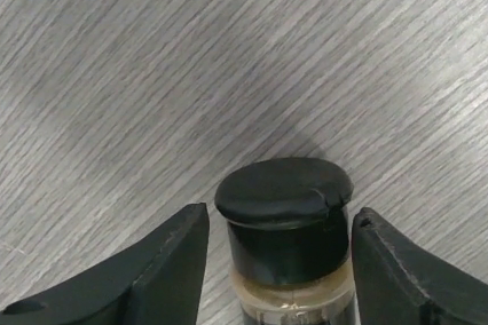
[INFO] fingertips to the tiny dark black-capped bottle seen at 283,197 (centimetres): 1.5
